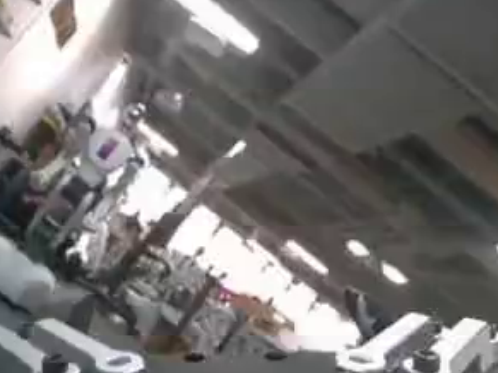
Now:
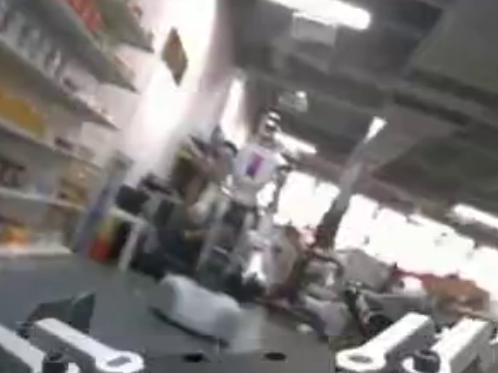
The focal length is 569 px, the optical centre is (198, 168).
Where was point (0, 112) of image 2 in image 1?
out of view
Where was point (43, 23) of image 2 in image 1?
out of view
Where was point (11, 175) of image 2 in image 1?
out of view
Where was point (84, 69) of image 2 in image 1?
out of view
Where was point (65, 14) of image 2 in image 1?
out of view
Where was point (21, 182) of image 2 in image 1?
out of view
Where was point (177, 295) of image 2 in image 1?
out of view
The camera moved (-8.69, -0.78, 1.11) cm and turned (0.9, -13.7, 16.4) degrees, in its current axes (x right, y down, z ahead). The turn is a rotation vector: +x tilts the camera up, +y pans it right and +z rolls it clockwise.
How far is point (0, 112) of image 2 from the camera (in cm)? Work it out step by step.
Same point in image 1: out of view, so can't triangulate
Depth ~ 262.9 cm
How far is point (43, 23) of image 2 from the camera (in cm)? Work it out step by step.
Same point in image 1: out of view, so can't triangulate
Depth ~ 296.0 cm
